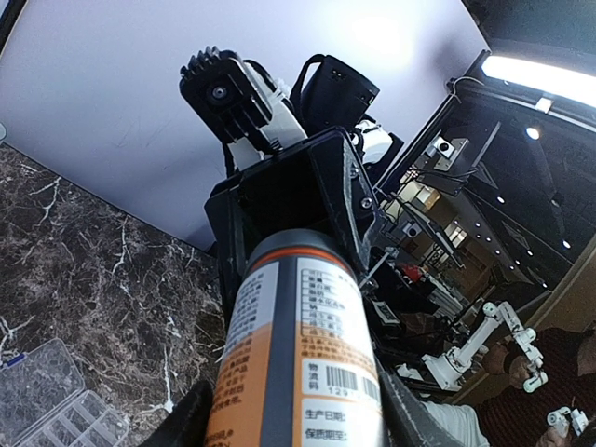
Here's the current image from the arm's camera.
Given pixel 32,143 and pixel 87,427, return the one closer to the camera. Use a full sentence.
Answer:
From the camera's viewpoint, the closer of pixel 32,143 and pixel 87,427 is pixel 87,427.
Given pixel 518,413 and pixel 376,307, return the one closer to the camera. Use a full sentence.
Answer:
From the camera's viewpoint, the closer of pixel 518,413 and pixel 376,307 is pixel 518,413.
Given pixel 480,126 and pixel 34,399, return the one closer to the camera. Use a full sentence.
Answer:
From the camera's viewpoint, the closer of pixel 480,126 and pixel 34,399 is pixel 34,399.
What's the z-distance of pixel 94,192 from the camera? (in cm) No need to be exact. Use a full sentence.
Answer:
The camera sees pixel 94,192 at a depth of 66 cm.
